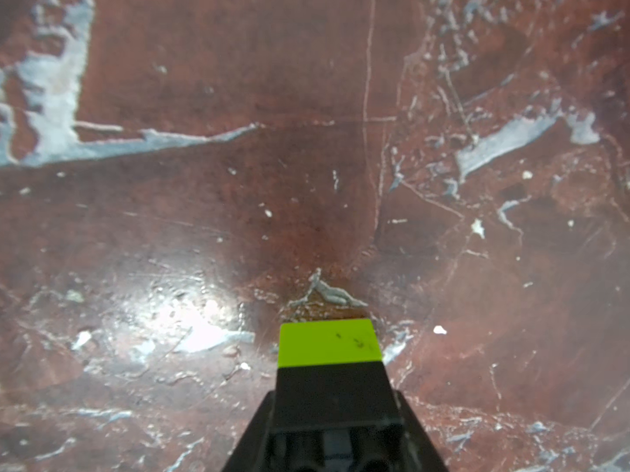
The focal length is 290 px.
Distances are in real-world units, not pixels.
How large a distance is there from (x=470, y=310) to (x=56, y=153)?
13.9 cm

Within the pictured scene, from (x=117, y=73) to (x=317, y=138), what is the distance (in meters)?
0.051

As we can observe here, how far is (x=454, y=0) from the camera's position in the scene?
0.076m

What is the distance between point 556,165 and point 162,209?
12.6cm

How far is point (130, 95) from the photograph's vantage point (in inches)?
3.05

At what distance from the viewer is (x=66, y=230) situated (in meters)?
0.087

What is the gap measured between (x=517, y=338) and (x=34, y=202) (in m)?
0.172

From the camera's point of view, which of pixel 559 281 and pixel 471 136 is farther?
pixel 559 281

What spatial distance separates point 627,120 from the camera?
0.297 ft

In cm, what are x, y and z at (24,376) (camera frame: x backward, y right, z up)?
(-10.2, -9.5, -4.3)

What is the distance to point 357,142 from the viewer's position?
0.282ft

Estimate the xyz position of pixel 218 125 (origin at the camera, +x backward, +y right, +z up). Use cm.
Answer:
(-8.1, -2.6, 2.8)

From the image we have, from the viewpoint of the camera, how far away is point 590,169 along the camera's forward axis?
9.5cm

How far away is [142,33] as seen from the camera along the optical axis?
0.241 ft

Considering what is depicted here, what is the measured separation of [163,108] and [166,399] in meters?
0.094

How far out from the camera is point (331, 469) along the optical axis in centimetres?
7.2

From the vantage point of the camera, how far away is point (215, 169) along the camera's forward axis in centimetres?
8.5

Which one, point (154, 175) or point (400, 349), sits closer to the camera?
point (154, 175)

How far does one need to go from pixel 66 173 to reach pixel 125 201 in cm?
1.5

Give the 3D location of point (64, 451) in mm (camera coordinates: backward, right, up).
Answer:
(-114, -92, -75)

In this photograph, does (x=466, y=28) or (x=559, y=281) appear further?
(x=559, y=281)
